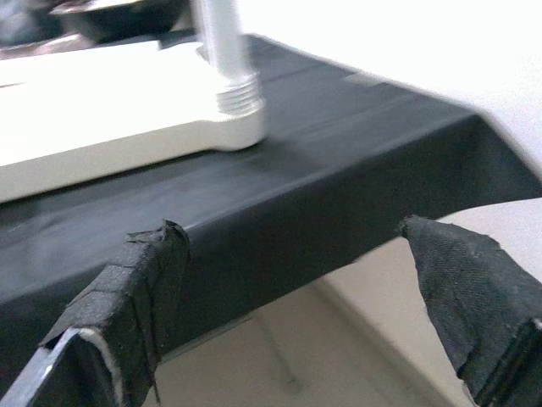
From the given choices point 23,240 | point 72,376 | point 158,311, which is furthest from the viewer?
point 23,240

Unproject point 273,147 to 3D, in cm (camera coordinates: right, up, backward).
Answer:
(0.1, 6.5, -39.0)

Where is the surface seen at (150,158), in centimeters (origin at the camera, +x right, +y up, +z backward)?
(-13.9, 5.1, -38.7)

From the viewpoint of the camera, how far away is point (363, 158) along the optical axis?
0.35 meters

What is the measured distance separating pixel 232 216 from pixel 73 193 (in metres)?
0.19

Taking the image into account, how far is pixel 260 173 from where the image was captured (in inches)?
13.70

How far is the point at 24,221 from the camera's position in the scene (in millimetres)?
337

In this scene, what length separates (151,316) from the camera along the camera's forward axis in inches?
2.99

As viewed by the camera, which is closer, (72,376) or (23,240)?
(72,376)

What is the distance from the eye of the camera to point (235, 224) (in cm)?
30.1

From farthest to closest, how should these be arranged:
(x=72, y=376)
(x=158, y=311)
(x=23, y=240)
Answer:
(x=23, y=240), (x=158, y=311), (x=72, y=376)

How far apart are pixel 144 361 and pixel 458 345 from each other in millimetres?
70

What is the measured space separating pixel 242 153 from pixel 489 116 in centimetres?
32.3

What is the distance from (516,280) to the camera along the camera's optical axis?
0.07 meters

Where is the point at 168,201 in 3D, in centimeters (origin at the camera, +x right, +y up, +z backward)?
(-10.0, 0.3, -32.9)

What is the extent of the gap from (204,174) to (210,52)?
0.13 meters

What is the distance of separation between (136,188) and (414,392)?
87.1cm

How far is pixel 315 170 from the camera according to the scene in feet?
1.12

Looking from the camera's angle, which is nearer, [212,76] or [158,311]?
[158,311]

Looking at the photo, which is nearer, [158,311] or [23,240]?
[158,311]

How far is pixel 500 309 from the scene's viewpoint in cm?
6.5

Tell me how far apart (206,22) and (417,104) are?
0.907 ft

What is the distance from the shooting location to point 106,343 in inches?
2.38
